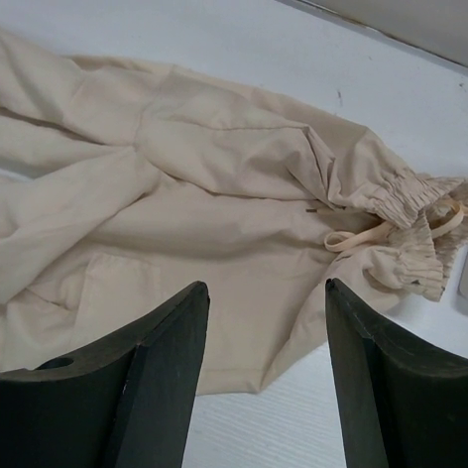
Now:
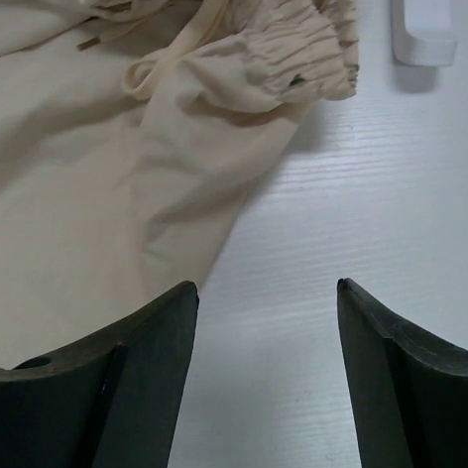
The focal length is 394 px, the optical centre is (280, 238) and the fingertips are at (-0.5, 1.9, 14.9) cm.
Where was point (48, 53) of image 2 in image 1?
[290, 206]
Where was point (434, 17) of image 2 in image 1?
out of view
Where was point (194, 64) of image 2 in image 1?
[374, 253]
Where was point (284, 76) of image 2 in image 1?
[410, 277]
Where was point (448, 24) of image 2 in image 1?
out of view
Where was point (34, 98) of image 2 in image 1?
[275, 224]
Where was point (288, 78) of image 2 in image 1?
[411, 279]
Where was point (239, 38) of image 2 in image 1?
[397, 250]
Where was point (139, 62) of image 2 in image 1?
[337, 234]
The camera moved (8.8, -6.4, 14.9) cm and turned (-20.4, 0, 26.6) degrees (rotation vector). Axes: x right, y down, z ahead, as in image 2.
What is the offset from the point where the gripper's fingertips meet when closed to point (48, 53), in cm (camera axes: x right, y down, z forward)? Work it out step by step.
In image 1: (290, 206)
Lens distortion: small
Corrected for the turn = (290, 206) rotated by (20.4, 0, -26.6) degrees = (240, 58)
Disparity in x = 240 - 48 = 192 px
Pixels from centre = 240 - 280 = -40 px
Depth = (focal length · move right - pixels from centre · move ahead) / disparity = (394 · 8.8 - (-40) · 14.9) / 192 = (3467.2 - (-596)) / 192 = 4063.2 / 192 = 21.2 cm
Right of the camera ≈ -12.7 cm
Down from the camera ≈ -10.2 cm
From the fingertips = (right, down, depth) - fingertips = (-12.7, -10.2, 21.2) - (-0.5, 1.9, 14.9) = (-12.2, -12.1, 6.3) cm
Between the fingers? no
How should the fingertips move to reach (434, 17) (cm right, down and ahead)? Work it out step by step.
In image 1: out of view, so can't triangulate
Depth ≈ 22.5 cm
Right of the camera ≈ 8.9 cm
Down from the camera ≈ -12.9 cm
From the fingertips = (right, down, depth) - fingertips = (8.9, -12.9, 22.5) - (-0.5, 1.9, 14.9) = (9.4, -14.8, 7.6) cm
Between the fingers? no
